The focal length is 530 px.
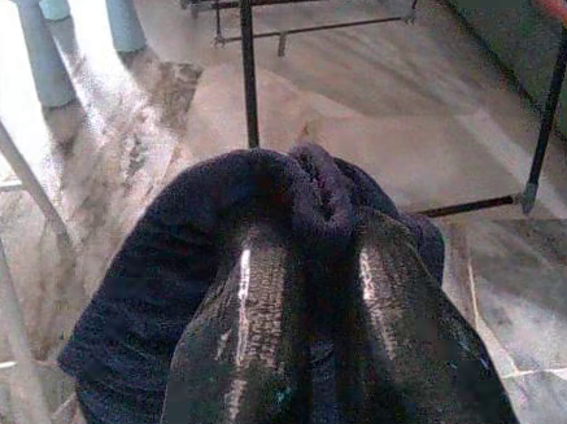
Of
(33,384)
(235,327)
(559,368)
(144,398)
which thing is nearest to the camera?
(235,327)

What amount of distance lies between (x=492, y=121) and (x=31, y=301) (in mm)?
1021

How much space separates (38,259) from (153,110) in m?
0.415

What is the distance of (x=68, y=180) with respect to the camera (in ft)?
3.308

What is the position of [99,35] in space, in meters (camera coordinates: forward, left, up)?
(1.303, 0.461, 0.442)

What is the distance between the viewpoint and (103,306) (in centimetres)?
10.7

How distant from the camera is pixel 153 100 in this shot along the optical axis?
45.98 inches

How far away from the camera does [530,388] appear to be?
2.671ft

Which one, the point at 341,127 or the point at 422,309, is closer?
the point at 422,309

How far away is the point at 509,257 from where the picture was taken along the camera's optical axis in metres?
0.964

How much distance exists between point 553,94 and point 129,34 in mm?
916

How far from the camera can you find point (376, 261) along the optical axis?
2.79 inches

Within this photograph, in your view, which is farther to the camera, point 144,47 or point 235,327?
point 144,47

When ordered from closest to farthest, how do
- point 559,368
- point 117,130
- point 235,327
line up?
point 235,327, point 559,368, point 117,130

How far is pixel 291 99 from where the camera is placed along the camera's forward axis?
1195mm

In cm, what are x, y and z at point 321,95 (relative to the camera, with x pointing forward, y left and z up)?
(121.2, -8.7, 26.9)

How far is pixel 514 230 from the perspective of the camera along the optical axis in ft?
3.314

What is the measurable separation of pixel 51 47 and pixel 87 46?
0.794ft

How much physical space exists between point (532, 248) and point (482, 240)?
95mm

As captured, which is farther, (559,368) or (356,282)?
(559,368)

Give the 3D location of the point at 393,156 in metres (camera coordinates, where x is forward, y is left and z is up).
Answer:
(1.110, -0.231, 0.117)

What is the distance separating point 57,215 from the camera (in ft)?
2.898
